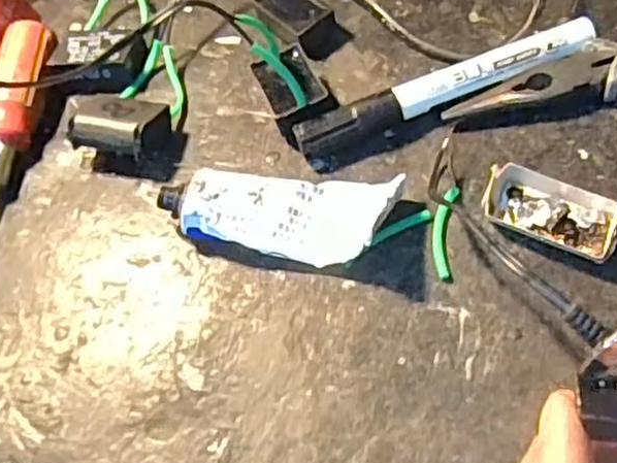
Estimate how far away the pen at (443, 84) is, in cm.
30.8
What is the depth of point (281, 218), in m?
0.264
